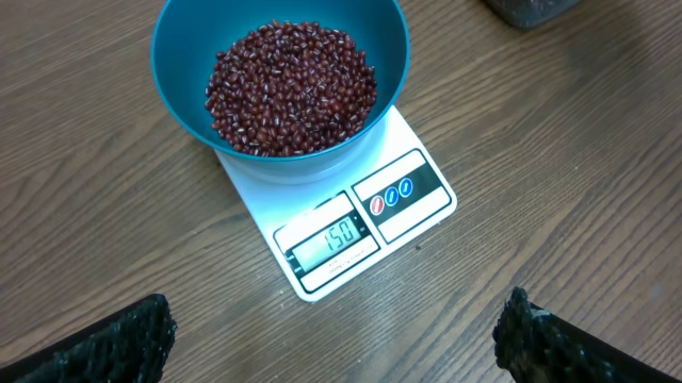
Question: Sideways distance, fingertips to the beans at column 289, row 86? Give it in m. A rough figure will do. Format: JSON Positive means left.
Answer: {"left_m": 0.04}

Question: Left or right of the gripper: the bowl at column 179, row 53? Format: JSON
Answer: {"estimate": "left"}

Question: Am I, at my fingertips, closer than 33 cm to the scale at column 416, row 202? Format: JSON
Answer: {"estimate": true}

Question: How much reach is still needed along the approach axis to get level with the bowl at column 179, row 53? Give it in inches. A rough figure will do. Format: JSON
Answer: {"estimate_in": 7}

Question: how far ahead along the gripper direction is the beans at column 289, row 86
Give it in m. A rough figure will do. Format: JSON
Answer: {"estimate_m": 0.21}

